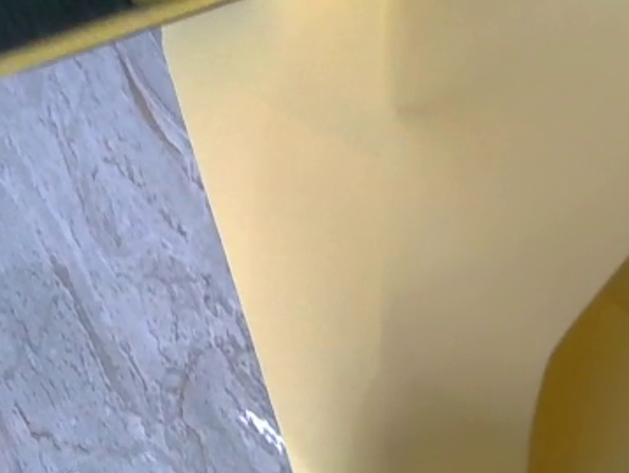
From where the picture was taken, the paper located at (464, 227) is about 8 cm away.
From where the picture was taken, point (582, 21) is about 7 cm away.
Point (448, 20) appears at a camera distance of 8 cm.
Measured from the camera, point (468, 243) is 8 cm away.
From the lens, point (547, 247) is about 7 cm away.
In camera coordinates, point (526, 415) has a depth of 8 cm.
The distance between the lens and point (529, 375) is 8 cm.
In this image, the depth of point (148, 215) is roughly 13 cm.
